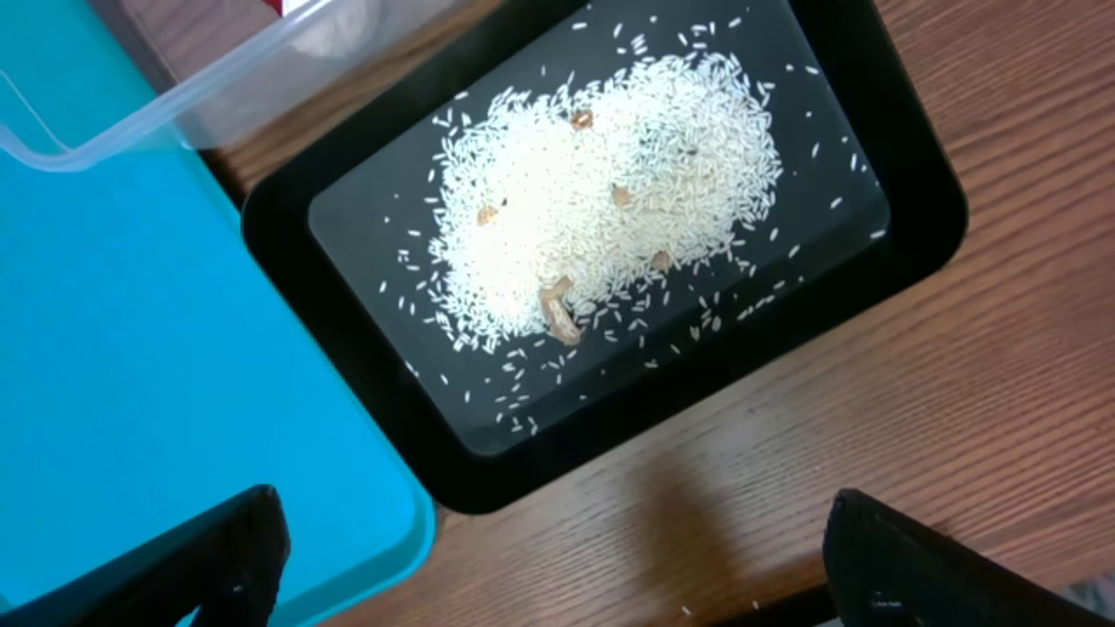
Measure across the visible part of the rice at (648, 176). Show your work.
Real span ≈ 16.9 cm
Edge pixels: (435, 235), (773, 142)
Span in the image = √((773 − 435)² + (235 − 142)²) = 351 px
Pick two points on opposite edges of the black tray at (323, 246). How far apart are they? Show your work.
Real span ≈ 27.6 cm
Edge pixels: (326, 352), (889, 45)
Span in the image = √((889 − 326)² + (352 − 45)²) = 641 px
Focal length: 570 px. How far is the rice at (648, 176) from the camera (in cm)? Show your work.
Distance = focal length × real span ÷ span in the image = 570 × 16.9 ÷ 351 = 27.4 cm
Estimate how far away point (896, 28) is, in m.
0.254
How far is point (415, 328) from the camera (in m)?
0.298
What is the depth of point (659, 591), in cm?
33.5
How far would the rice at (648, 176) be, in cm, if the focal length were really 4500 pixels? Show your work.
Distance = focal length × real span ÷ span in the image = 4500 × 16.9 ÷ 351 = 216.7 cm
